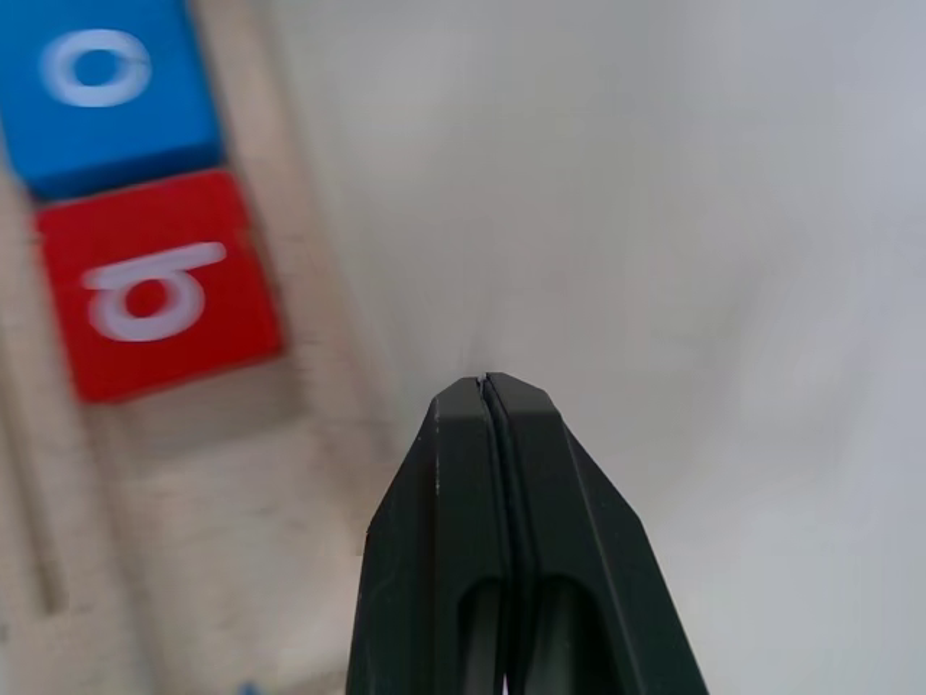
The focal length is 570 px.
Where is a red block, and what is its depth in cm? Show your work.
Position in the image: (159, 288)
Edge pixels: (57, 310), (256, 259)
Size in pixels = √((256 - 57)² + (310 - 259)²) = 205 px
Real size ≈ 3.0 cm
Depth = focal length · real size / size in pixels = 570 · 3.0 / 205 = 8.3 cm
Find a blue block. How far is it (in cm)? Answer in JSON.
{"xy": [107, 107], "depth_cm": 8.9}
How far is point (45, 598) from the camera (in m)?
0.085
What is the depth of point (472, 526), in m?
0.061
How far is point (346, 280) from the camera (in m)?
0.101
